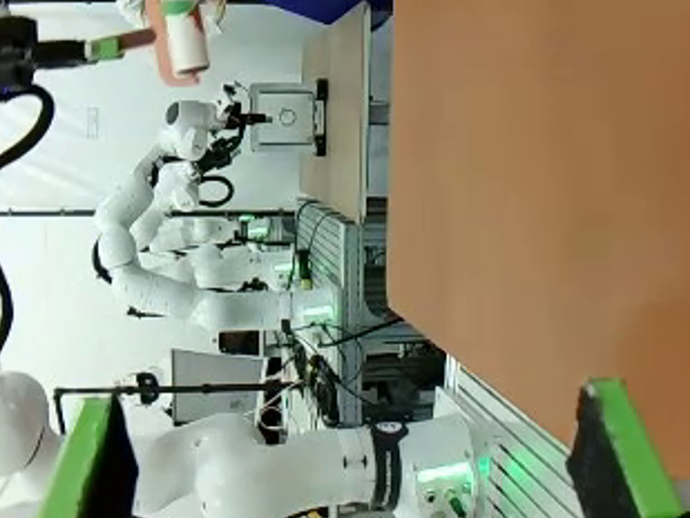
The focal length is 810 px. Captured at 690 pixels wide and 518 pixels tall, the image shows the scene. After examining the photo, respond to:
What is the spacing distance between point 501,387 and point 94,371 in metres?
2.69

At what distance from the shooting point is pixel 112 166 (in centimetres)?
315.4

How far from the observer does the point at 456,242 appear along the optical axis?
1042 millimetres

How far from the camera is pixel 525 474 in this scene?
949mm

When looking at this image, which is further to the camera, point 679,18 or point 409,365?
point 409,365

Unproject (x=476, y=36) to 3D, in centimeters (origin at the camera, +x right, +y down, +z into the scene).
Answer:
(16.4, -27.5, 96.9)

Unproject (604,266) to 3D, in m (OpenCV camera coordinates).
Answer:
(0.215, 0.008, 0.651)

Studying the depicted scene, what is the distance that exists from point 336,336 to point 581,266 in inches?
53.09

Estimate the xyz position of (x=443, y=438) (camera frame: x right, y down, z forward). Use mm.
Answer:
(131, 243, 1068)

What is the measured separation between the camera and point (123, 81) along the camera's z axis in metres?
3.11

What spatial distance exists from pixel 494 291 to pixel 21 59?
62.3 cm

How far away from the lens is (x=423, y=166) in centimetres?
119.6

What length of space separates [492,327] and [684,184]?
40.3cm

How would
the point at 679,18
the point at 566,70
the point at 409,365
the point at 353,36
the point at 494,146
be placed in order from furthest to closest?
the point at 409,365 > the point at 353,36 > the point at 494,146 > the point at 566,70 > the point at 679,18

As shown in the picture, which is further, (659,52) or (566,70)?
(566,70)

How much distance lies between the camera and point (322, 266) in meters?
2.25

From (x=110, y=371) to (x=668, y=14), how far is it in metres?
3.04

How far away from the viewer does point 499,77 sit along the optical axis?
896mm

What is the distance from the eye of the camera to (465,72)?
1017 millimetres

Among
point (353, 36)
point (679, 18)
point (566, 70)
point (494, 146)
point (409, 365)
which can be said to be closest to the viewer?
point (679, 18)

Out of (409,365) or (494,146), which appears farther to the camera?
(409,365)

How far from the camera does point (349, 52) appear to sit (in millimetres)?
2019

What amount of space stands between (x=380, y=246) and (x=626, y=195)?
134.3 cm
